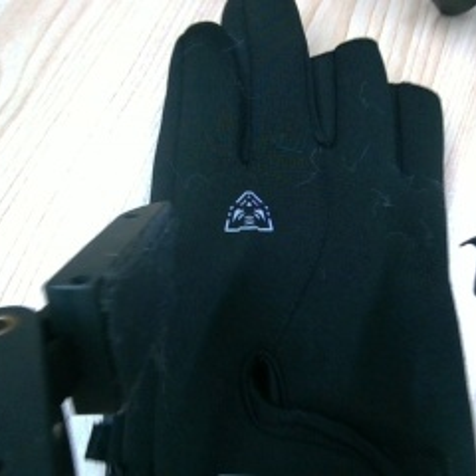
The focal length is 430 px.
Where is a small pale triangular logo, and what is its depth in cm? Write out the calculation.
Pixel: (248, 215)
Opposite edges: (229, 211), (268, 211)
Span in the image = 268 − 229 = 39 px
True span ≈ 1.4 cm
Depth = focal length × true span / span in the image = 430 × 1.4 / 39 = 15.4 cm
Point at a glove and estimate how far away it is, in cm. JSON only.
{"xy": [286, 352], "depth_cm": 13.5}
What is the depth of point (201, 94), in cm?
17.3
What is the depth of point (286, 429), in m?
0.12
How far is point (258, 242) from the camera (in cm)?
15.2
